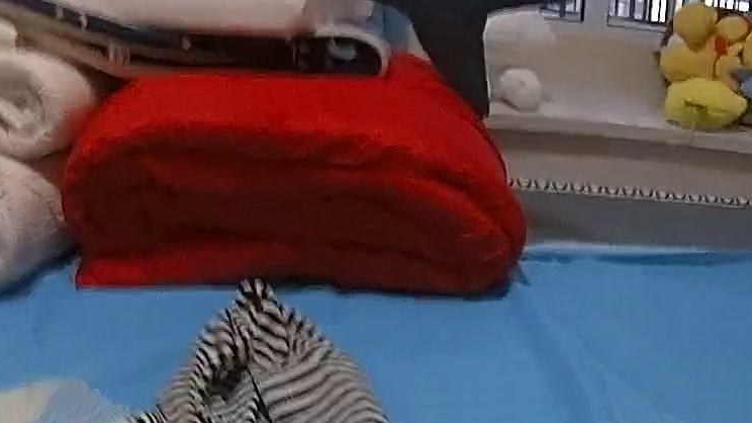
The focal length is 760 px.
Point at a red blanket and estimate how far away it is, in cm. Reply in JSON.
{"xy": [202, 173], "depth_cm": 84.4}
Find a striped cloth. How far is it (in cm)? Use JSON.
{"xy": [264, 393], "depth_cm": 67.1}
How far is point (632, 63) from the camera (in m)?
1.982
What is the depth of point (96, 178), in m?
0.843
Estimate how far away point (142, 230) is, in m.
0.894
